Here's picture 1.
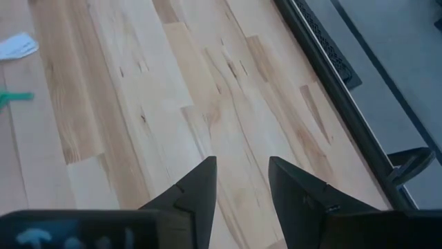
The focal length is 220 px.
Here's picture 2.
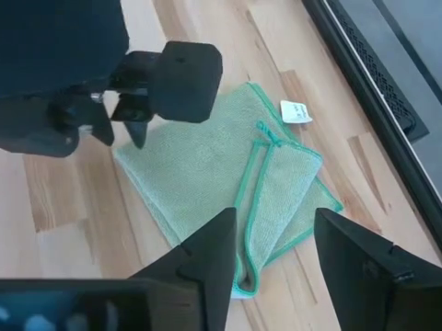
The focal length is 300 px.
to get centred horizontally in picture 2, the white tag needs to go left.
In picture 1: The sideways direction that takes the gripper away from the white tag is right.
